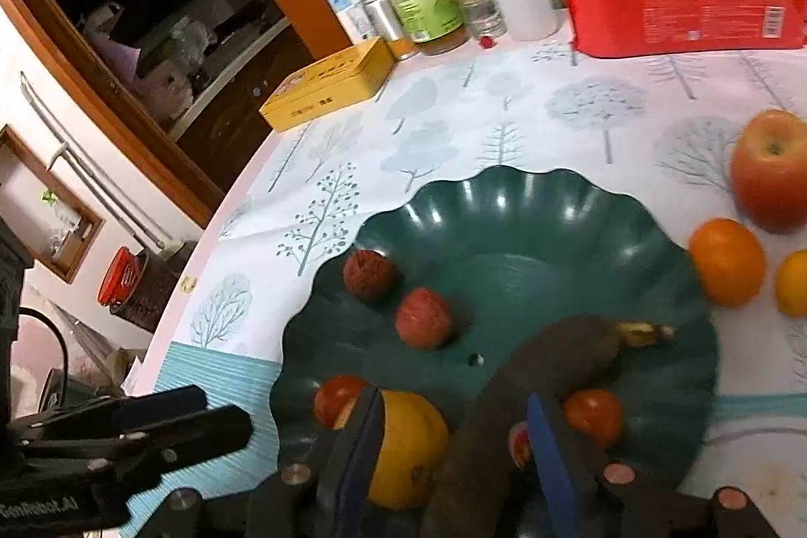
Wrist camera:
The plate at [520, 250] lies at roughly 234 millimeters from the camera.
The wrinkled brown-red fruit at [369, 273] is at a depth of 237 millimeters.
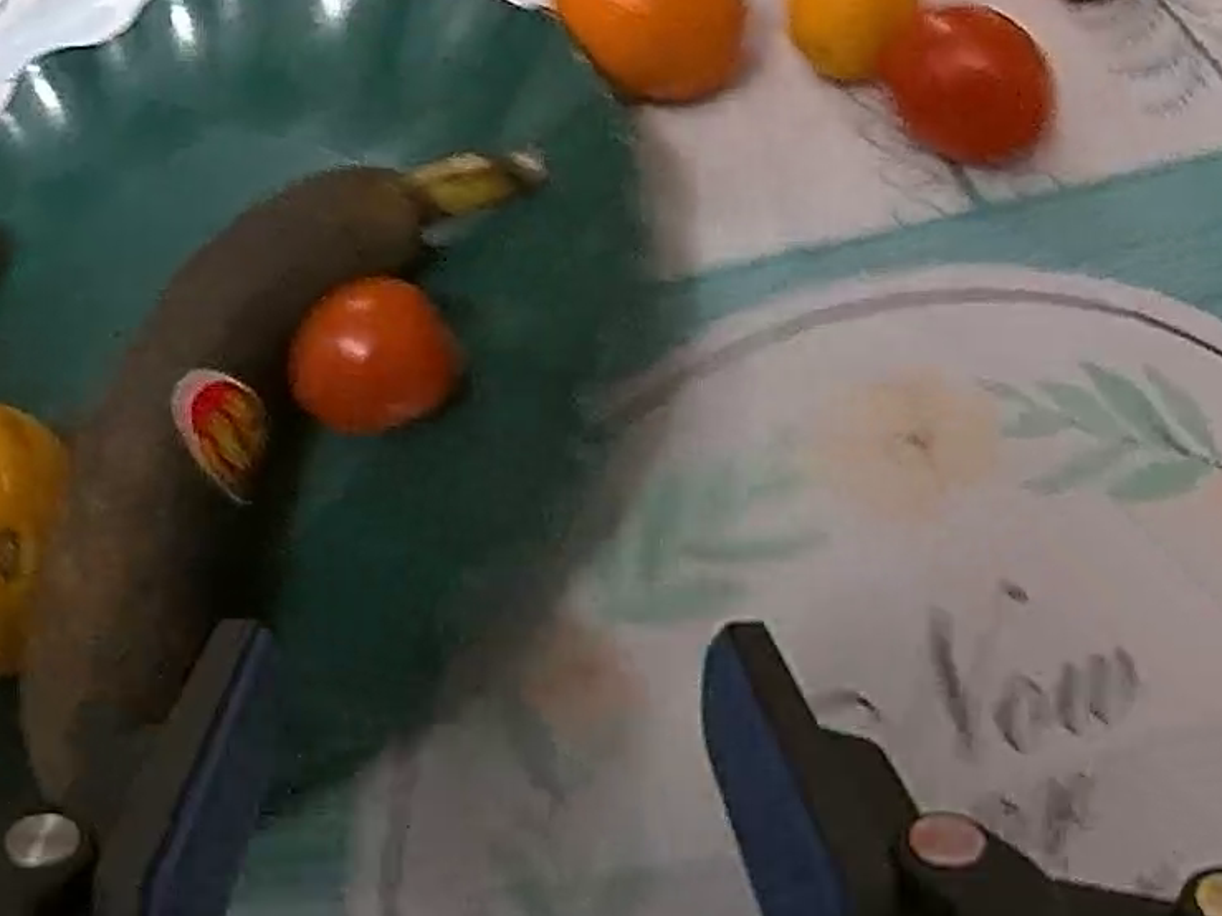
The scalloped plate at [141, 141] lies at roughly 275 millimeters from the camera.
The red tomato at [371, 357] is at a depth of 179 millimeters.
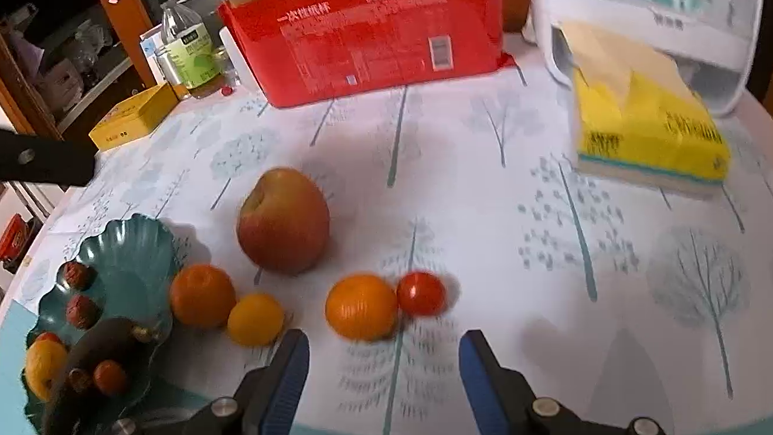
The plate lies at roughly 282 millimeters from the camera.
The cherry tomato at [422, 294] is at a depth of 188 millimeters.
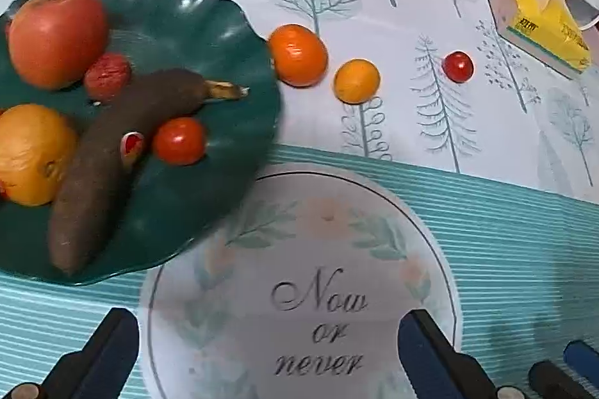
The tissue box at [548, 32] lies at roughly 331 millimeters from the camera.
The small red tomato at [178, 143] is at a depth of 213 millimeters.
